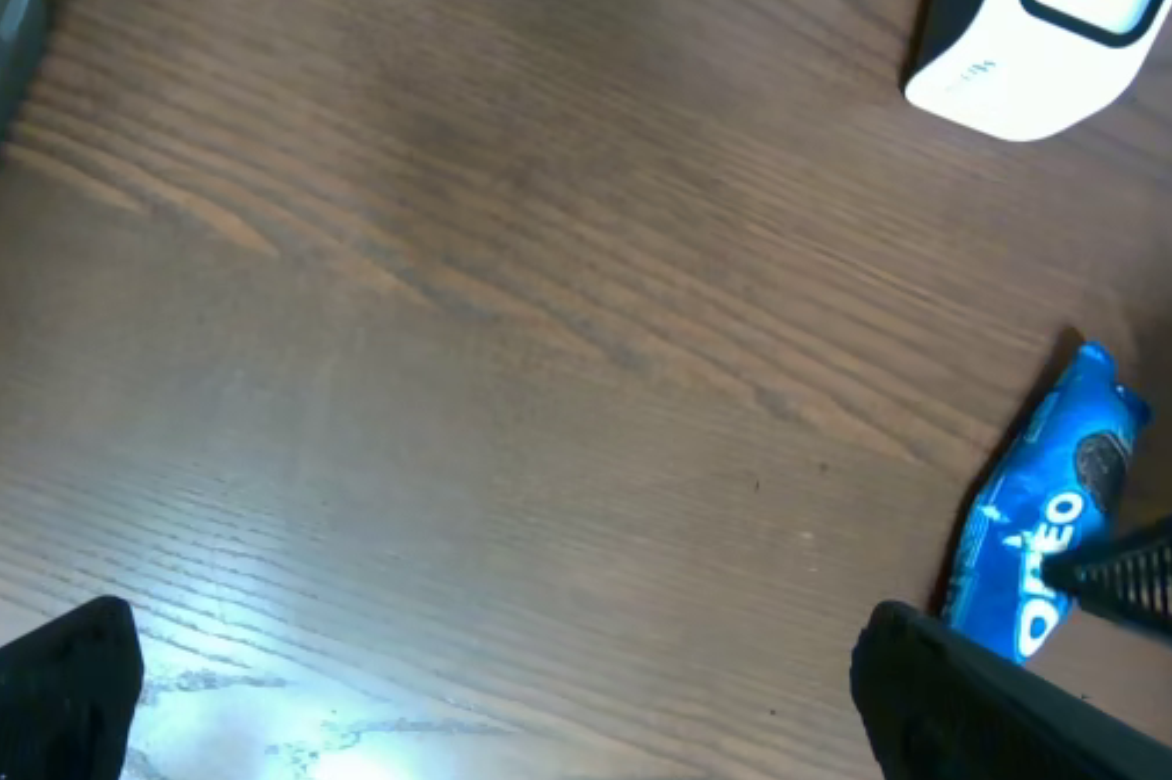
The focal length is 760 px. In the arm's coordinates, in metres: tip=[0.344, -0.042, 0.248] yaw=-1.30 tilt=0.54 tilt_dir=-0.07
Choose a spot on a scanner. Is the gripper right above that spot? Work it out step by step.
Scanner: pixel (1045, 38)
Going straight down, the gripper lands at: (380, 473)
Gap right in the picture ≈ 0.294 m
Gap up in the picture ≈ 0.204 m
Picture right, in the arm's axes = (cos(yaw), sin(yaw)) = (cos(-1.30), sin(-1.30)) = (0.267, -0.964)
Picture up, in the arm's axes = (-sin(yaw), cos(yaw)) = (0.964, 0.267)
Move = gap right * picture right + gap up * picture up = 0.294 * (0.267, -0.964) + 0.204 * (0.964, 0.267) = (0.275, -0.229) m
Target = tip + move = (0.344, -0.042) + (0.275, -0.229) = (0.619, -0.271) m
Distance to move = sqrt(0.275^2 + (-0.229)^2) = 0.358 m
Lined up (within 0.02 m)? 0.358 >= 0.02, so no
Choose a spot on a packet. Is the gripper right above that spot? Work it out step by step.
Packet: pixel (1045, 514)
Going straight down, the gripper lands at: (380, 473)
Gap right in the picture ≈ 0.330 m
Gap up in the picture ≈ -0.019 m
Picture right, in the arm's axes = (cos(yaw), sin(yaw)) = (cos(-1.30), sin(-1.30)) = (0.267, -0.964)
Picture up, in the arm's axes = (-sin(yaw), cos(yaw)) = (0.964, 0.267)
Move = gap right * picture right + gap up * picture up = 0.330 * (0.267, -0.964) + (-0.019) * (0.964, 0.267) = (0.070, -0.323) m
Target = tip + move = (0.344, -0.042) + (0.070, -0.323) = (0.414, -0.365) m
Distance to move = sqrt(0.070^2 + (-0.323)^2) = 0.330 m
Lined up (within 0.02 m)? 0.330 >= 0.02, so no
